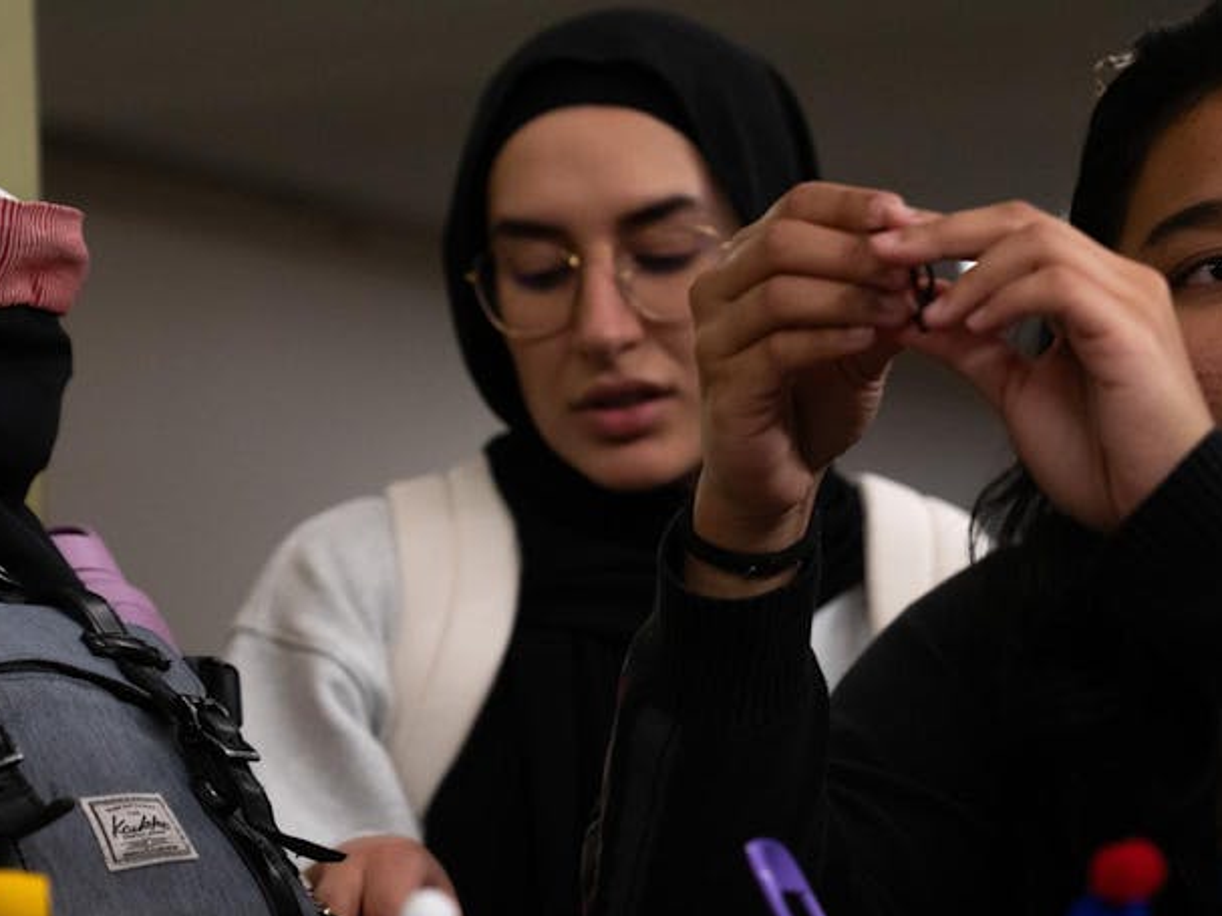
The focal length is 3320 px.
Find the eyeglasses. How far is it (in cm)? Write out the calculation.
Position in the image: (556, 270)
Edge pixels: (476, 292), (717, 256)
Size in the image = √((717 - 476)² + (292 - 256)²) = 244 px
True size ≈ 13.4 cm
Depth = focal length · true size / size in the image = 3320 · 13.4 / 244 = 182.3 cm
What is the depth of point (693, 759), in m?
1.227
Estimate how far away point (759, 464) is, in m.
1.206
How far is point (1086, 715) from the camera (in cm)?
127.9
